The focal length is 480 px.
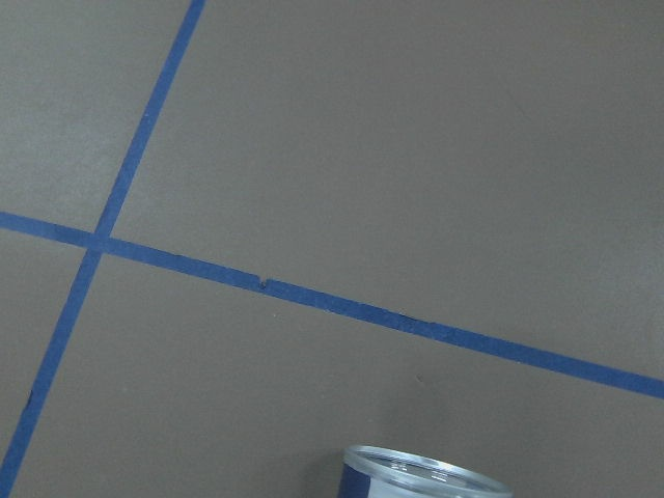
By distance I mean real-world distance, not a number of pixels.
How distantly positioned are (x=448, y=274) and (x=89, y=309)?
21.1 cm

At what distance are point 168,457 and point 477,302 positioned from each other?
19.2cm

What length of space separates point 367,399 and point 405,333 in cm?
4.3

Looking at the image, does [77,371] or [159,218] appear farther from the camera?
[159,218]

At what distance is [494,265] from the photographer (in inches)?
11.35

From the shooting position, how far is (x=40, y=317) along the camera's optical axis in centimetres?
27.8

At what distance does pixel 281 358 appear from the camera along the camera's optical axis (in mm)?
273

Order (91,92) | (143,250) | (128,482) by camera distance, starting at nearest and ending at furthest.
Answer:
(128,482) < (143,250) < (91,92)

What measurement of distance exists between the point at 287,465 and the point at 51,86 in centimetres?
28.5

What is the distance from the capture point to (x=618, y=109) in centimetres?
31.7

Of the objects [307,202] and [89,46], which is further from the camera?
[89,46]

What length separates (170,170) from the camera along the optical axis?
11.98 inches

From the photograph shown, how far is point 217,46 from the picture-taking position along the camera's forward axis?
330mm

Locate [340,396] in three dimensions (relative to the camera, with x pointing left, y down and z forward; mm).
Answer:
(-5, 81, 267)

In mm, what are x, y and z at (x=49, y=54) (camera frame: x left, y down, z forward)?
(193, -134, 328)

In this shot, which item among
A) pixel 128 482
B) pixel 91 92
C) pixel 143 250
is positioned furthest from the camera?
pixel 91 92

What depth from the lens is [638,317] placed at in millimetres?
280

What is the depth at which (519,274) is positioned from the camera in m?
0.287

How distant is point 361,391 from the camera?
268 millimetres

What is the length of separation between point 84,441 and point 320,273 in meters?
0.158

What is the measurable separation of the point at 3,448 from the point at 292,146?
0.777ft

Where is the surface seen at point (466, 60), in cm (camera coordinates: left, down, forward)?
(-9.1, -13.0, 32.8)
